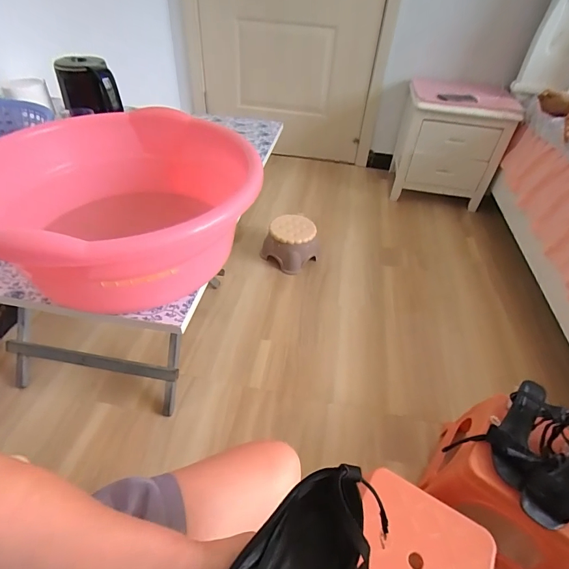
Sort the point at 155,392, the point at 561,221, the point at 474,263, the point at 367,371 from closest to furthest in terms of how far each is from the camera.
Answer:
the point at 155,392 < the point at 367,371 < the point at 561,221 < the point at 474,263

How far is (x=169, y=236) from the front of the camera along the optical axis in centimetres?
38.4

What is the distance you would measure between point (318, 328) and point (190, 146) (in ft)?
2.488

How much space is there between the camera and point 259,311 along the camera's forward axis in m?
1.273

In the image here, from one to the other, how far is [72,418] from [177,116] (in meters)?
0.889

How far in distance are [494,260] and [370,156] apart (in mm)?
893

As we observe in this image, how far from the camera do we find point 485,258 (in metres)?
1.636

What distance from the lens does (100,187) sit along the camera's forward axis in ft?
2.147

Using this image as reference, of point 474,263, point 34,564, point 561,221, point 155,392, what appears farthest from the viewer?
point 474,263

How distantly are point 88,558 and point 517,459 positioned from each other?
0.720 metres

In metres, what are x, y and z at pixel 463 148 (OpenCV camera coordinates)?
(0.825, -0.627, 1.681)

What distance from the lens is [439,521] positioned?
0.621 meters

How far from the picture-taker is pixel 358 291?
155.3cm

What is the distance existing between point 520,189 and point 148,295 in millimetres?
1620

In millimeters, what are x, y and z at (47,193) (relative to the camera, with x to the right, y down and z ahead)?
(-396, -153, 609)

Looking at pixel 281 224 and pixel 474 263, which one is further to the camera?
pixel 474 263

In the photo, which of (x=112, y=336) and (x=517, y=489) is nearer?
(x=517, y=489)

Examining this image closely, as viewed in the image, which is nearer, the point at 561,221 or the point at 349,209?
the point at 561,221

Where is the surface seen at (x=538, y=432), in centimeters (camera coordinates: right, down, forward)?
(51.6, 30.1, 74.0)

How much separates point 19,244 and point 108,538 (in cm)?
27.5

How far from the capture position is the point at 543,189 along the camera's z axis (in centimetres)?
141.1

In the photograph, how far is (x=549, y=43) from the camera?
5.082 ft

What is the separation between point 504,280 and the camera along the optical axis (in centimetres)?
153.9
